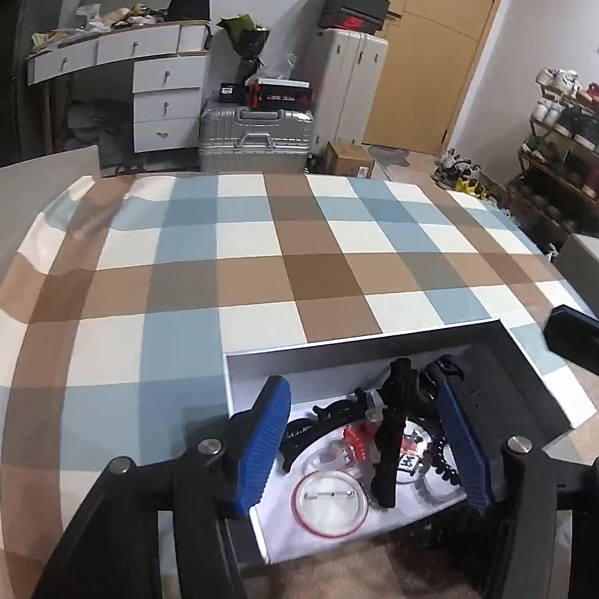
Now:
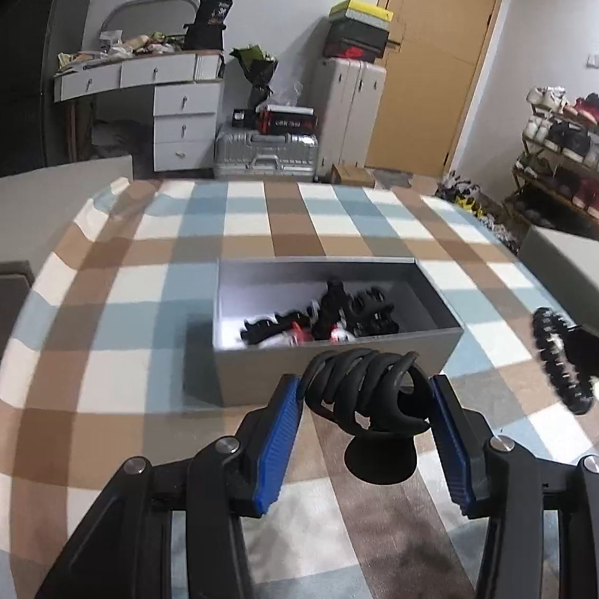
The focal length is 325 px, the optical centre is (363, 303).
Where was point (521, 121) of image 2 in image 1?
[528, 102]
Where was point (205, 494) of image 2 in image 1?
on the gripper
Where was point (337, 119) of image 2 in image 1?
[334, 93]
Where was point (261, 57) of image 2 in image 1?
[252, 27]
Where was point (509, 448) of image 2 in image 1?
on the gripper
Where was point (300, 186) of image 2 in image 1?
[310, 179]
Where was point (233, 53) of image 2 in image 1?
[221, 23]
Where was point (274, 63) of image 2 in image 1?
[266, 34]
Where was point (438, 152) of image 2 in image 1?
[437, 129]
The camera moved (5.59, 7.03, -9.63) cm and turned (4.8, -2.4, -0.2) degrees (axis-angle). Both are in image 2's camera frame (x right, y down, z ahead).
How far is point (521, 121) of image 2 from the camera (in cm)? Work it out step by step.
Same point in image 1: (528, 102)
Lens distortion: too large to triangulate
Depth by eye ≈ 172.4 cm
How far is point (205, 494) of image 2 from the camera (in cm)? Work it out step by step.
Same point in image 1: it moves with the camera, so can't triangulate
Depth by eye ≈ 5.6 cm
